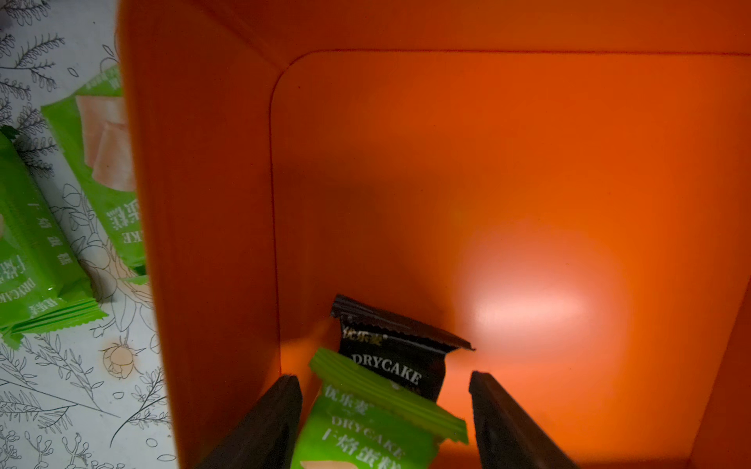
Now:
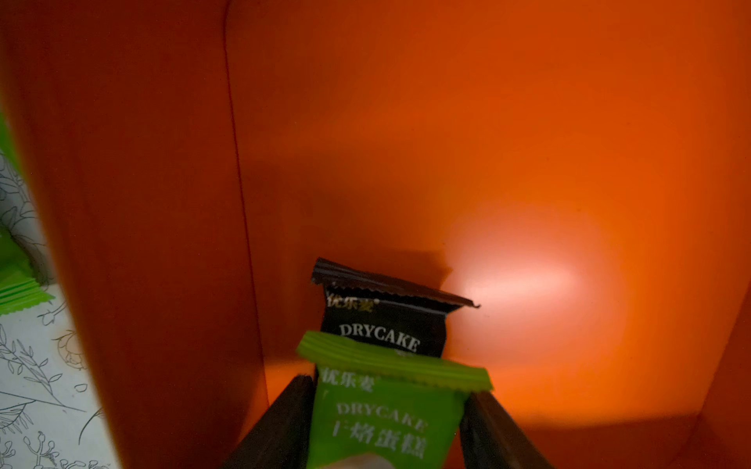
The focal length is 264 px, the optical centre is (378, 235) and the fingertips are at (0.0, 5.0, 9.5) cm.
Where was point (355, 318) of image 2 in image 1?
[366, 350]
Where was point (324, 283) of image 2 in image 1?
[341, 317]
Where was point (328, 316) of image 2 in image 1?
[343, 346]
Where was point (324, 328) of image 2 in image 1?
[340, 352]
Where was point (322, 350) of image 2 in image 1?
[331, 369]
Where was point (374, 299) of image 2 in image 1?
[383, 335]
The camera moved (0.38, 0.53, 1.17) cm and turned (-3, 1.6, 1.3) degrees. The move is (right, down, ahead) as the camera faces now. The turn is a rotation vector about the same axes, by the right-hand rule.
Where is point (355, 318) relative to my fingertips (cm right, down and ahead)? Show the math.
Match in image 1: (366, 350)
Lens distortion: small, but non-square pixels can throw off triangulation
Depth ≈ 8.6 cm
Right of the camera ≈ -0.7 cm
Down from the camera ≈ 2.5 cm
From the fingertips = (right, down, depth) − fingertips = (-0.7, 2.5, 8.6) − (0.0, 5.0, 9.5) = (-0.7, -2.5, -0.9) cm
Would closing now pinch that exact spot? no
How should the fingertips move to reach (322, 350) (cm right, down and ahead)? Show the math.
Match in image 1: (331, 369)
Lens distortion: small
Corrected for the turn = (331, 369) rotated by (3, -1.6, -1.3) degrees = (327, 354)
Disparity in x = 327 − 322 = 5 px, too small to triangulate
Depth ≈ 7.5 cm
Right of the camera ≈ -1.6 cm
Down from the camera ≈ 3.1 cm
From the fingertips = (right, down, depth) − fingertips = (-1.6, 3.1, 7.5) − (0.0, 5.0, 9.5) = (-1.6, -1.9, -2.0) cm
Would closing now pinch that exact spot? no
